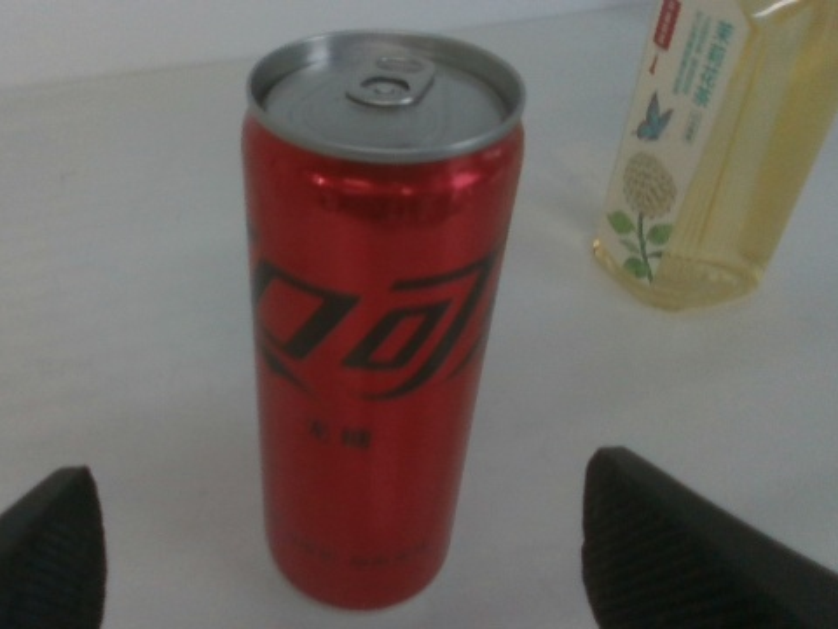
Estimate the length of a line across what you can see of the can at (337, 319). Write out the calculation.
True size ~ 5.4 cm
Edges: (255, 317), (488, 324)
Size in pixels = sqrt((488 - 255)**2 + (324 - 317)**2) = 233 px
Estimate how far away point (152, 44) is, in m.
0.53
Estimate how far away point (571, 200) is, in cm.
41.0
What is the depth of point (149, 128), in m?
0.48
